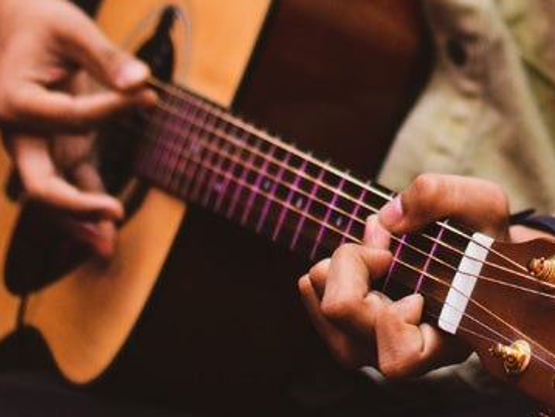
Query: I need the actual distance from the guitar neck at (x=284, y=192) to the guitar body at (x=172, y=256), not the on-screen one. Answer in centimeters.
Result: Straight line: 8.8cm.
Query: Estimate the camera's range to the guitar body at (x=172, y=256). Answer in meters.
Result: Its depth is about 0.872m.
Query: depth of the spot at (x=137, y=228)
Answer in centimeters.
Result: 90.6cm.
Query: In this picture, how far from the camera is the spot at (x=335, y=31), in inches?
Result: The spot at (x=335, y=31) sits about 36.1in away.
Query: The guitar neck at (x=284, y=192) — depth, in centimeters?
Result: 82.0cm or so.
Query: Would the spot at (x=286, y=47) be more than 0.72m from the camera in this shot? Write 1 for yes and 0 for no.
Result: 1
